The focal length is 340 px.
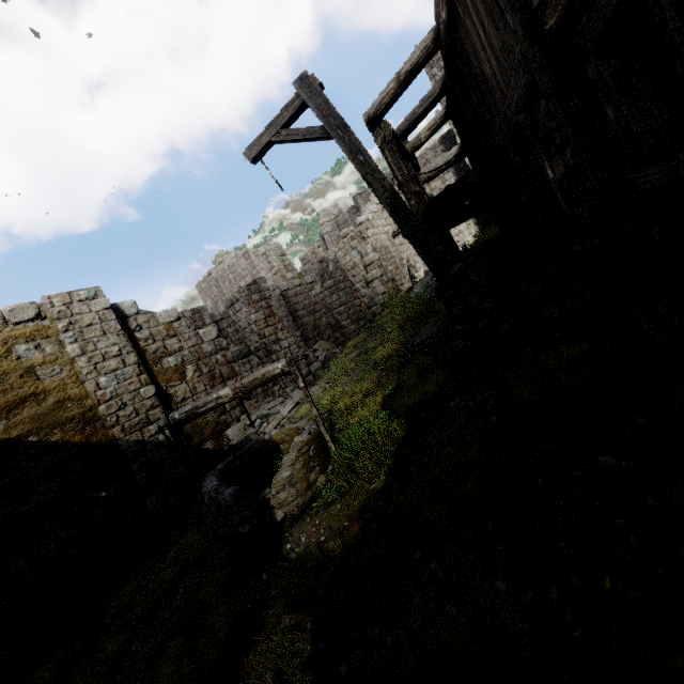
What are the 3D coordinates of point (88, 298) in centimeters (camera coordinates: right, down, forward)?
(-671, -114, 905)

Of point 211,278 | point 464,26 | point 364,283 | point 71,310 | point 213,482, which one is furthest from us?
point 211,278

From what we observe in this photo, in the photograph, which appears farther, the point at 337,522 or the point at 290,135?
the point at 290,135

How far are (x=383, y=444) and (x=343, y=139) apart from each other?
14.0 feet

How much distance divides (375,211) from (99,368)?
17140mm

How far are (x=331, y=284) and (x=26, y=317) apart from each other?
10552mm

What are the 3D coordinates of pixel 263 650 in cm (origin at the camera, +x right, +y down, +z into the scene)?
(-62, 241, 268)

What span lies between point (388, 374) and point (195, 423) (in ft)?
20.7

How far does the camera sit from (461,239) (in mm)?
22266

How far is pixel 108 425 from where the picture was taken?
8.59m

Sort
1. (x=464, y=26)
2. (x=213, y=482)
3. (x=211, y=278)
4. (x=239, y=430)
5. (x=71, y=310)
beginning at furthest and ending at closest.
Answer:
(x=211, y=278)
(x=239, y=430)
(x=71, y=310)
(x=464, y=26)
(x=213, y=482)

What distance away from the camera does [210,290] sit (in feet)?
107

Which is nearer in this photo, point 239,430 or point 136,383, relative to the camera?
point 136,383

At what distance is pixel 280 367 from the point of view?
5.43 metres

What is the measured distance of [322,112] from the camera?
497cm

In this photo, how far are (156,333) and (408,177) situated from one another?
8383mm

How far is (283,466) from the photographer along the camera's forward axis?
4.66m

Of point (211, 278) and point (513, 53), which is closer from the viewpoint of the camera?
point (513, 53)

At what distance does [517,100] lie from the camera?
194 inches

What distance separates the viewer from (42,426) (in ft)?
26.1

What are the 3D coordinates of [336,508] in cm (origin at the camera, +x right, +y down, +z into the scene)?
(-7, 197, 405)

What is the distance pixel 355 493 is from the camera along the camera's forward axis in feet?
13.1

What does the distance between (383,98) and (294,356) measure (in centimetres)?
856
